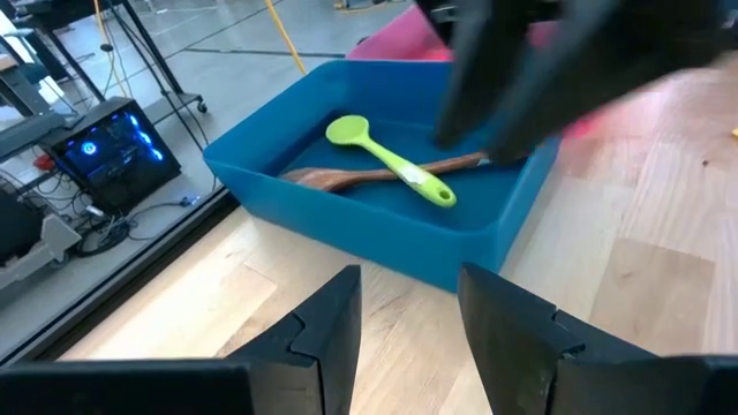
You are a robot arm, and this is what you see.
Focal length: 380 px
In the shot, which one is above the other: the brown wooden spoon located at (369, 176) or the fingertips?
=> the brown wooden spoon located at (369, 176)
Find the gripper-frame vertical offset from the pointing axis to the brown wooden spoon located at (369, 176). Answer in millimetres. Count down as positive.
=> 28
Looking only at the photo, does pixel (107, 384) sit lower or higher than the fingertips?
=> lower
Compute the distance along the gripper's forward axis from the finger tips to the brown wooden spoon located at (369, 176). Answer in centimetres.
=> 22.1
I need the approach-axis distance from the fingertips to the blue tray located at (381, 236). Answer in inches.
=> 4.5
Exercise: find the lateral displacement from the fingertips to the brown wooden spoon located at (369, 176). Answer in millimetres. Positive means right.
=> -13
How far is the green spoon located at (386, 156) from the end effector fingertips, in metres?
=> 0.227
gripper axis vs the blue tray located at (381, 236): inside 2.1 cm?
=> nope
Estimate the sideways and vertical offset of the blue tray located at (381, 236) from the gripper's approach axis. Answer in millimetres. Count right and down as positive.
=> (-5, 37)
